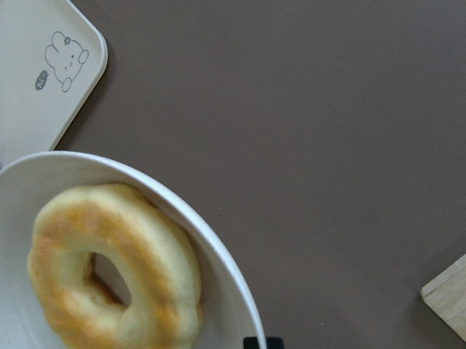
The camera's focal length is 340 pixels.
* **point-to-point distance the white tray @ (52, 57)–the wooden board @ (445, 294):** 475 mm
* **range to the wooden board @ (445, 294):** 249 mm
